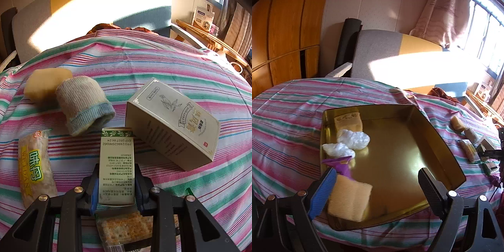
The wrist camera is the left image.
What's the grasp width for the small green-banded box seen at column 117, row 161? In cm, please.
2.9 centimeters

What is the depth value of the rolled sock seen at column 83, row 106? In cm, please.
11.6 centimeters

